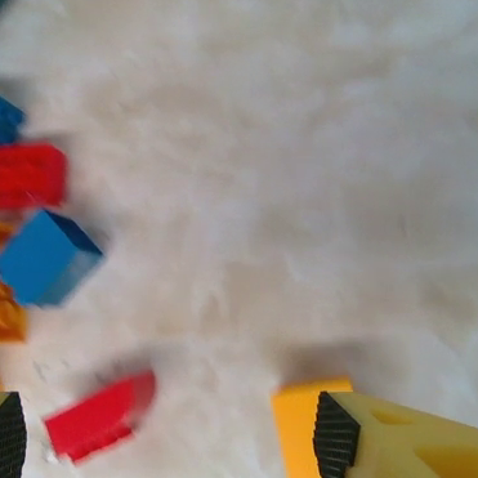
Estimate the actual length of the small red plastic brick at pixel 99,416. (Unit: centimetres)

My estimate is 5.3cm.

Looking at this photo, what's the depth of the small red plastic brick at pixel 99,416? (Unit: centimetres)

The depth is 22.3cm.

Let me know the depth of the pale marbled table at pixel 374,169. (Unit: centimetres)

23.3cm, roughly.

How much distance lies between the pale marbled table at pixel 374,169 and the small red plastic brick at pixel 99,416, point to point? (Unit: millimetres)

Somewhere around 167mm.

